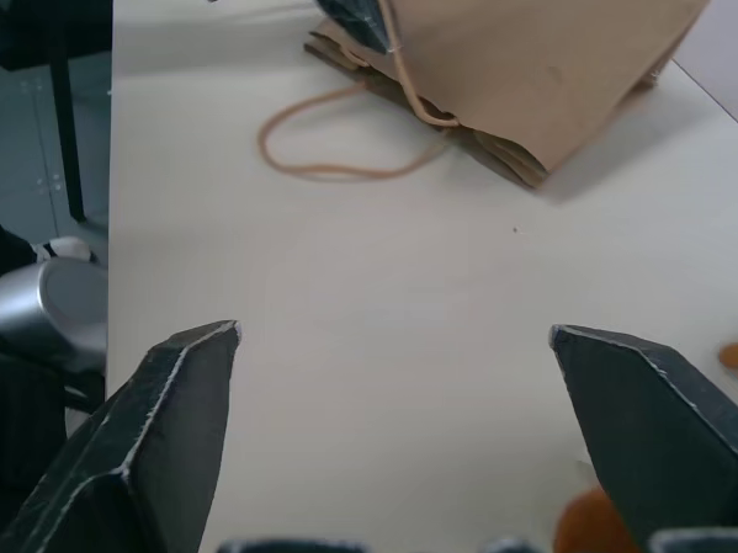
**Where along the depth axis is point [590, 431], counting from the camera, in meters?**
about 0.088 m

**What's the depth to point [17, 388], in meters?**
about 0.294 m

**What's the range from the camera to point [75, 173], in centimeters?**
about 92.4 cm

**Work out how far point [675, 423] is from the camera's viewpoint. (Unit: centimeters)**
about 6.6 cm

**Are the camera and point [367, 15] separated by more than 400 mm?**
nope

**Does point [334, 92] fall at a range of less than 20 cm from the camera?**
nope

